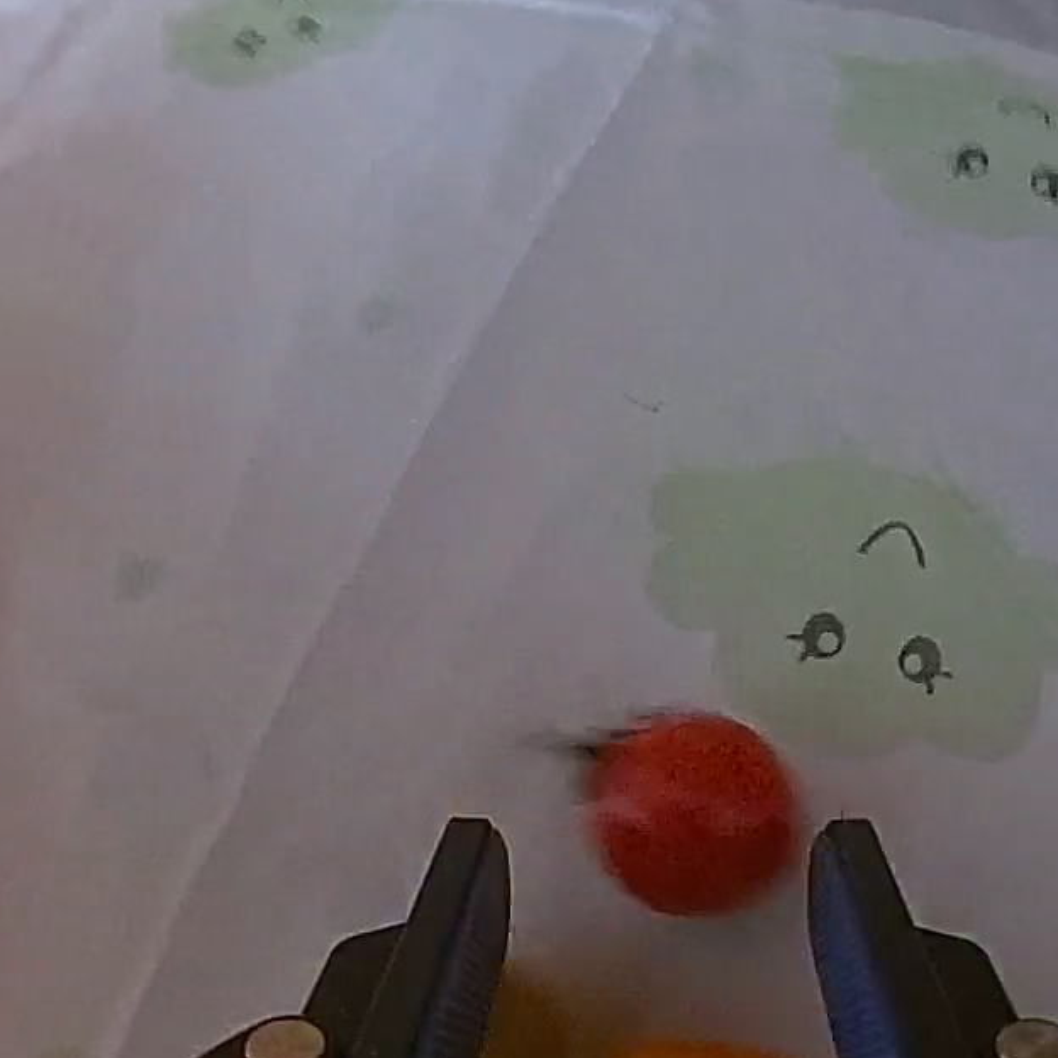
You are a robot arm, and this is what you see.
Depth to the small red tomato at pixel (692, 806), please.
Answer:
12.4 cm
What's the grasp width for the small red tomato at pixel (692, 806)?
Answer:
2.6 cm
